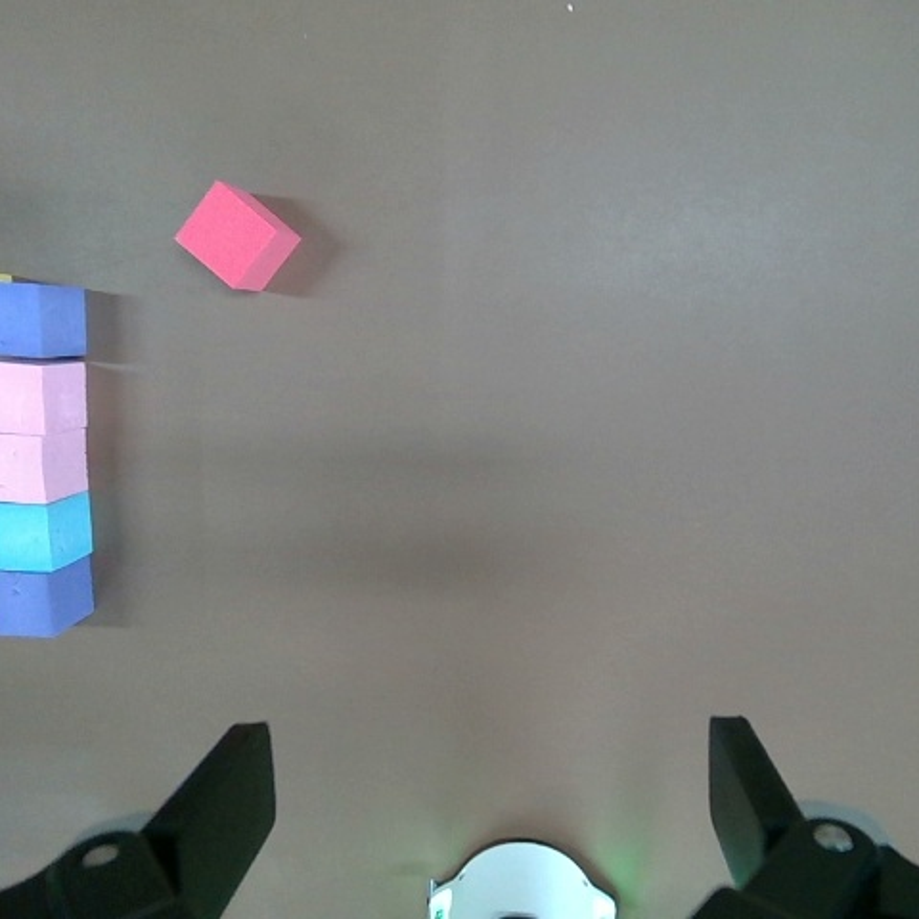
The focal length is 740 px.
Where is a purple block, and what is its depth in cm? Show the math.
Position in the image: (31, 604)
Edge pixels: (36, 573), (45, 635)
Span in pixels = √((45 - 36)² + (635 - 573)²) = 63 px
Real span ≈ 5.7 cm
Depth = focal length · real span / span in pixels = 740 · 5.7 / 63 = 67.0 cm
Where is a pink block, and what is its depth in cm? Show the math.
Position in the image: (240, 240)
Edge pixels: (210, 271), (263, 205)
Span in pixels = √((263 - 210)² + (271 - 205)²) = 85 px
Real span ≈ 6.7 cm
Depth = focal length · real span / span in pixels = 740 · 6.7 / 85 = 58.3 cm
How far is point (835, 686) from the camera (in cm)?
71.0
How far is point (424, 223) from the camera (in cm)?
63.8
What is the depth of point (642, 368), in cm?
65.7
